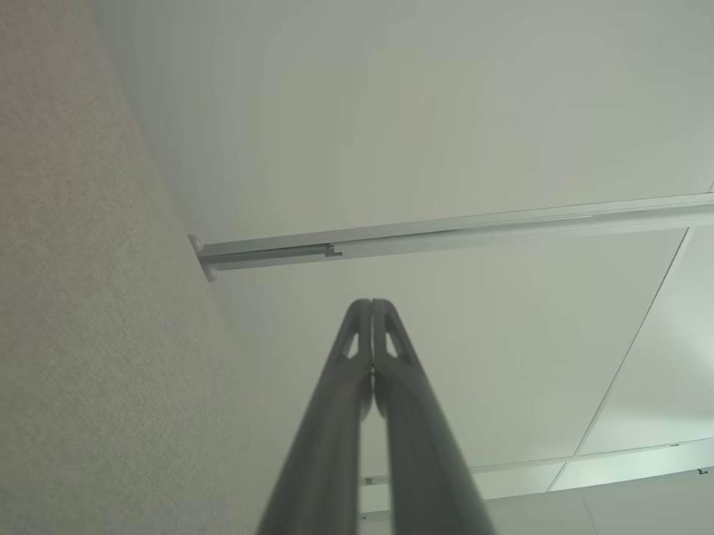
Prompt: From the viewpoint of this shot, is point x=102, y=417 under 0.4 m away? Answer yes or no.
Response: Yes.

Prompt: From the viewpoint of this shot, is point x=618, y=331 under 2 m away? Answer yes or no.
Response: Yes.

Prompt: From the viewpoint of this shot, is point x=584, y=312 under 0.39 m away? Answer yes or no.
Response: No.

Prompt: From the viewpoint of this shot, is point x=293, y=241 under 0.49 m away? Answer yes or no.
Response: No.

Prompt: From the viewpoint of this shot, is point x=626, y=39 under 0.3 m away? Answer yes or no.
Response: No.

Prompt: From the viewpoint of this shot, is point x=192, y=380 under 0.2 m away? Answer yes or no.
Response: No.

